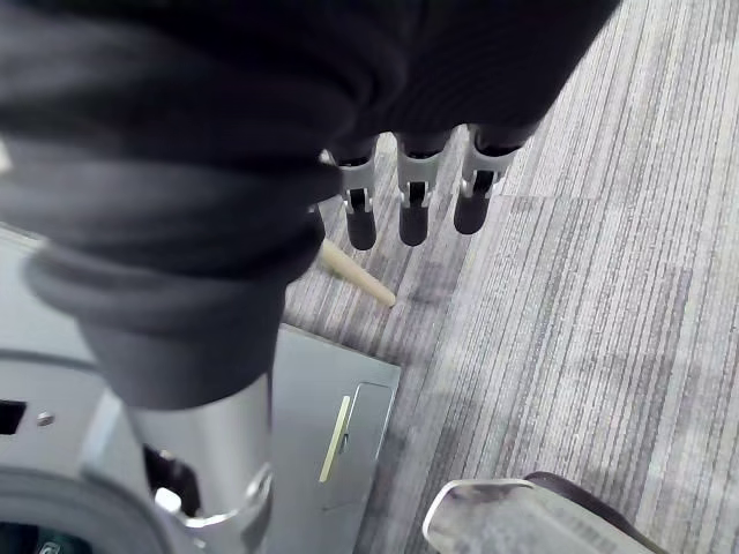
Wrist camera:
- The surface at (67, 321) or the surface at (292, 517), which one's closer?
- the surface at (67, 321)
- Say which is nearer to the lens: the surface at (128, 454) or the surface at (371, 103).
- the surface at (371, 103)
- Which sits in front relative to the camera, the surface at (241, 356) or the surface at (546, 106)?
- the surface at (241, 356)
